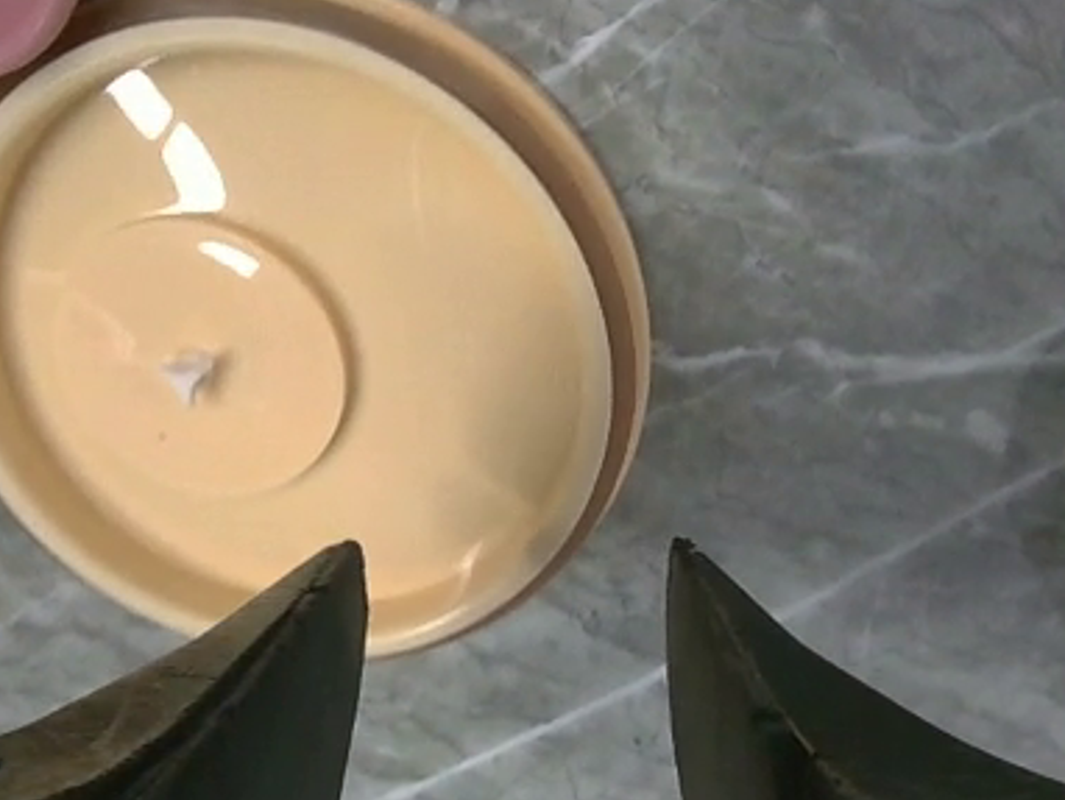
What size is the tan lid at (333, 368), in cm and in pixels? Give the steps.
True size: about 10.4 cm
Endpoints: (61, 50), (524, 592)
Size in pixels = sqrt((524 - 61)^2 + (592 - 50)^2) = 713 px
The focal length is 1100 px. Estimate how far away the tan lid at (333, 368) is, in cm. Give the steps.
Depth = focal length * true size / size in pixels = 1100 * 10.4 / 713 = 16.0 cm
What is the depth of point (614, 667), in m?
0.205
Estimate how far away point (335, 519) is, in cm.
18.3
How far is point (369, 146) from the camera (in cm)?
15.4
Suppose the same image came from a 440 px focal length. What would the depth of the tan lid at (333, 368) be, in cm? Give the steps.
Depth = focal length * true size / size in pixels = 440 * 10.4 / 713 = 6.4 cm
